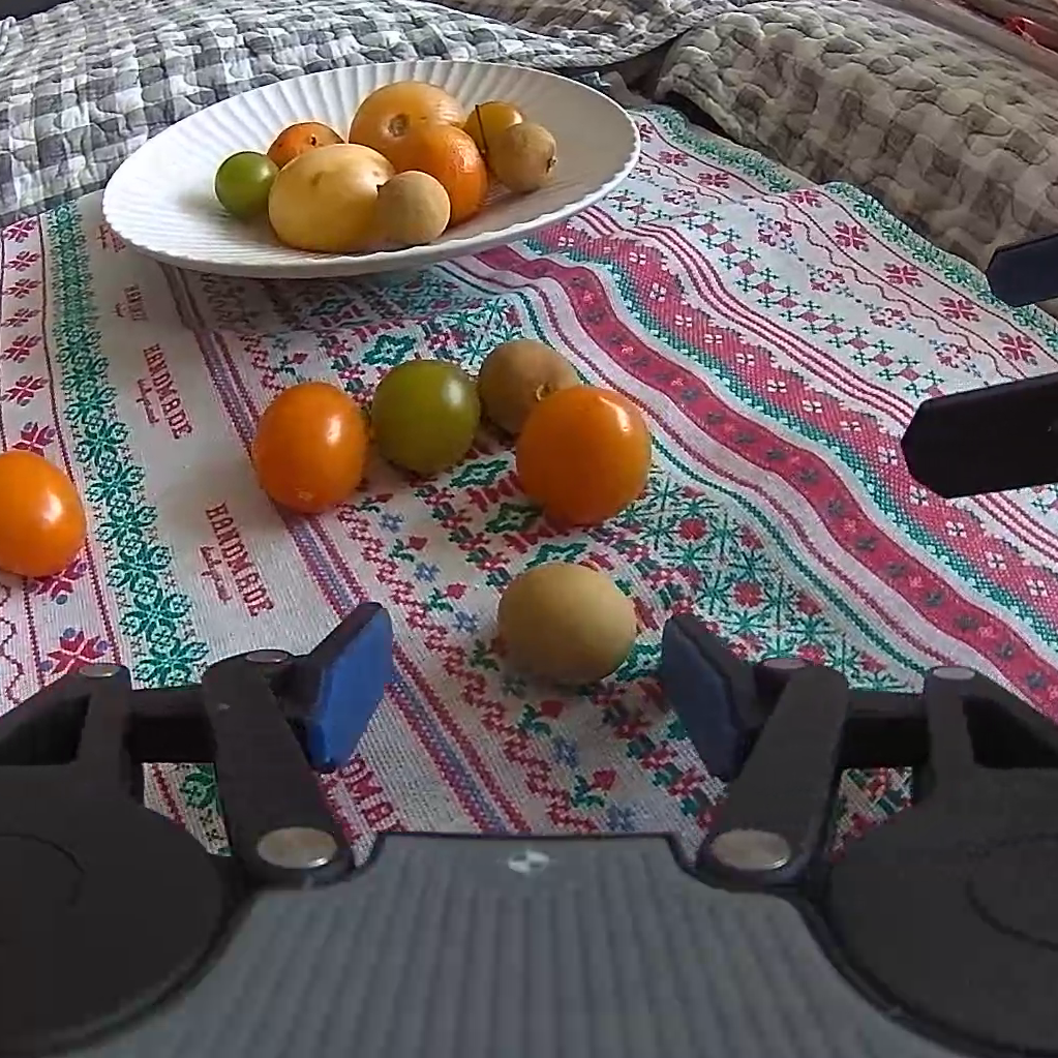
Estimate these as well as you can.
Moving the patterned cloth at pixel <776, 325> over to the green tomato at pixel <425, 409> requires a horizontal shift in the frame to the left.
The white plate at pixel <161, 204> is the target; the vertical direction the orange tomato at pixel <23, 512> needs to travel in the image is up.
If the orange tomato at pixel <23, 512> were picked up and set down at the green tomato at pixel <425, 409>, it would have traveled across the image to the right.
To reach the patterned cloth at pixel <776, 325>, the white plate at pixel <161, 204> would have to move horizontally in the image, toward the right.
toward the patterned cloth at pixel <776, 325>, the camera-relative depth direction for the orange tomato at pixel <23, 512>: farther
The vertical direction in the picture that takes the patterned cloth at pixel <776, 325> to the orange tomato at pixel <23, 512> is down.
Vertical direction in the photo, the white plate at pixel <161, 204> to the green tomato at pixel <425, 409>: down.
